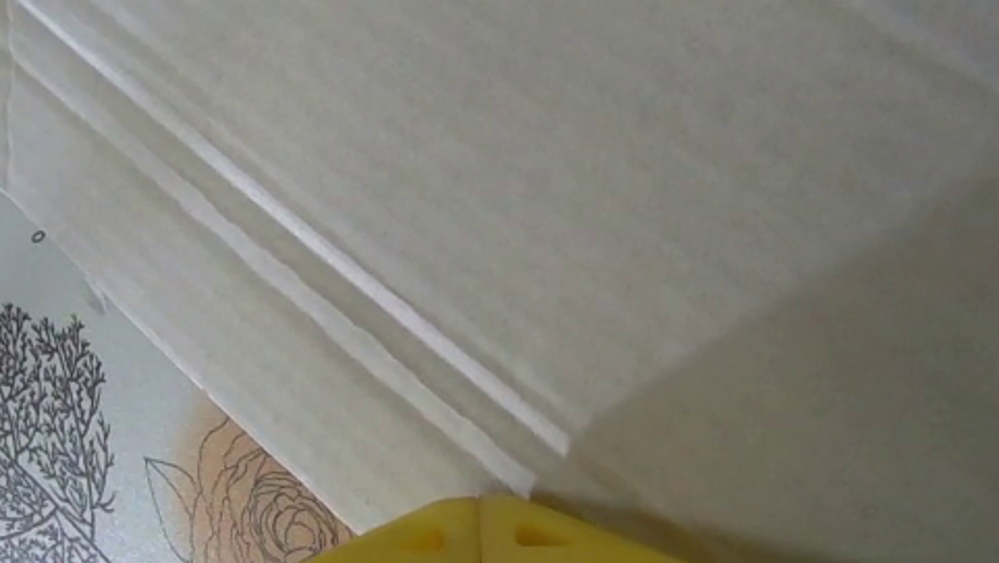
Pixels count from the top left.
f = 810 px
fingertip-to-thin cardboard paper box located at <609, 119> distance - 2 inches
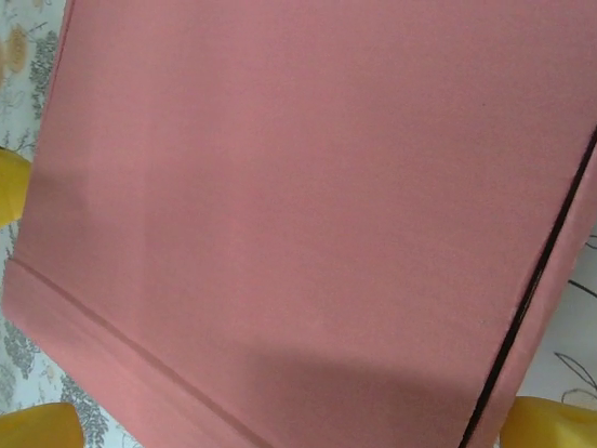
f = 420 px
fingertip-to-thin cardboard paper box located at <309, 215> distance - 2 inches
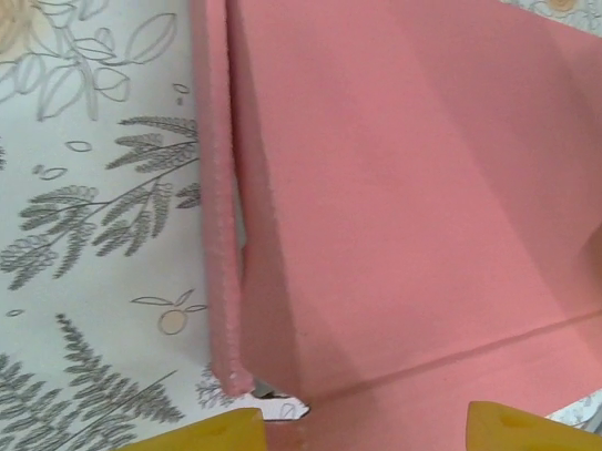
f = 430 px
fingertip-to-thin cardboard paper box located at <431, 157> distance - 3 inches
